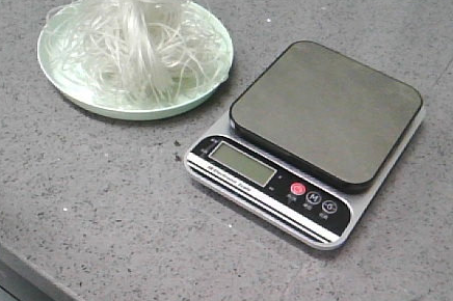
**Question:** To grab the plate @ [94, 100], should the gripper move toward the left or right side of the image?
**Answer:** left

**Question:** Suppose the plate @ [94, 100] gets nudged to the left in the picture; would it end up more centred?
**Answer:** no

